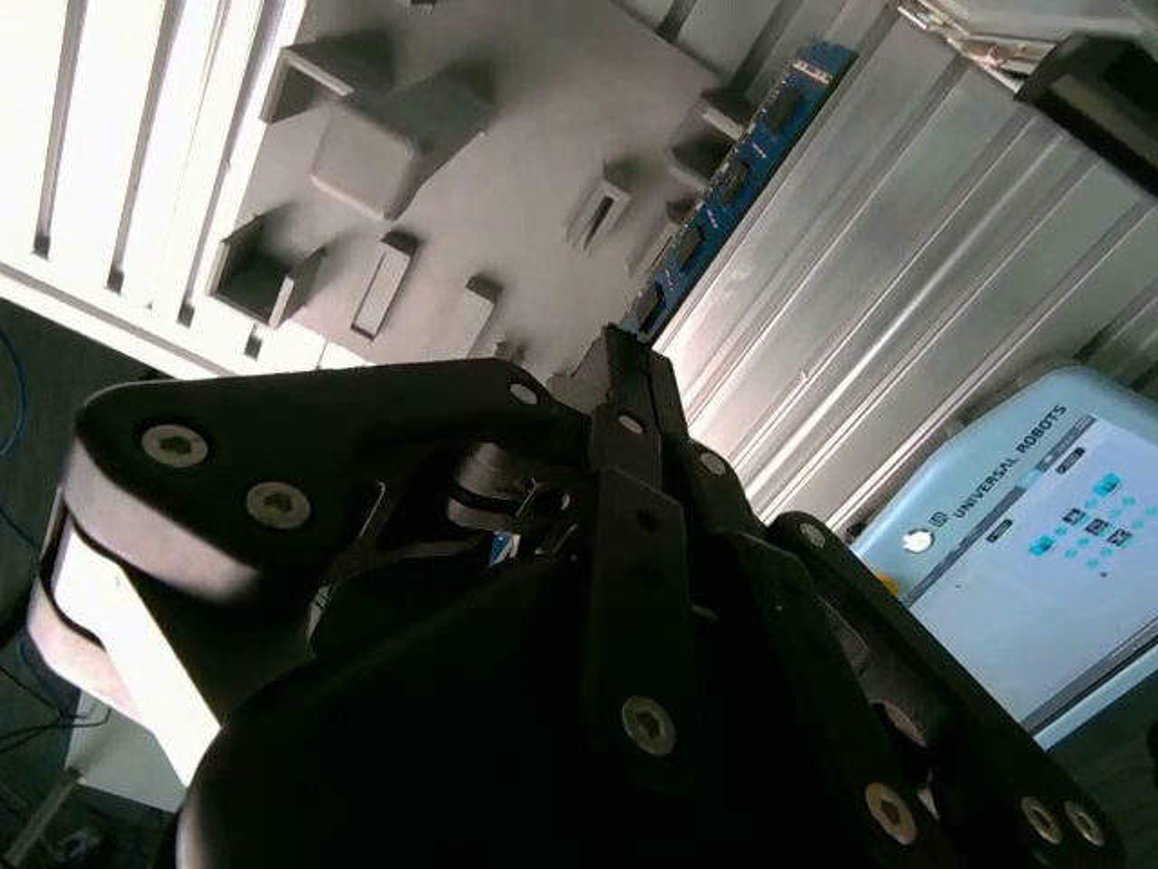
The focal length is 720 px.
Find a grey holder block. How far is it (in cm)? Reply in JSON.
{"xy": [250, 281], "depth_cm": 36.4}
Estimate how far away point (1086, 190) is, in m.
0.338
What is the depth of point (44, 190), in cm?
36.9
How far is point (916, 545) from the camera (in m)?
0.411
